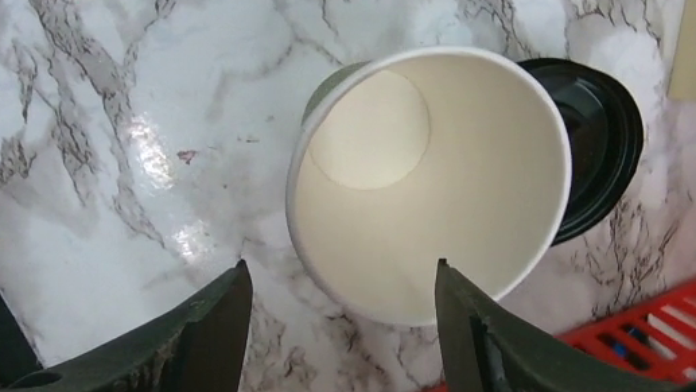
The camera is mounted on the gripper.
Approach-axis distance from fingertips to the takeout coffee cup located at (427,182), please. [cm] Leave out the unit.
9.3

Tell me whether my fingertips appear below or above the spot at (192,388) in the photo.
above

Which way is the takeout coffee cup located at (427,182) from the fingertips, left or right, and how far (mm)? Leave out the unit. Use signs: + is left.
-38

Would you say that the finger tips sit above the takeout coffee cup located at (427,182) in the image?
no

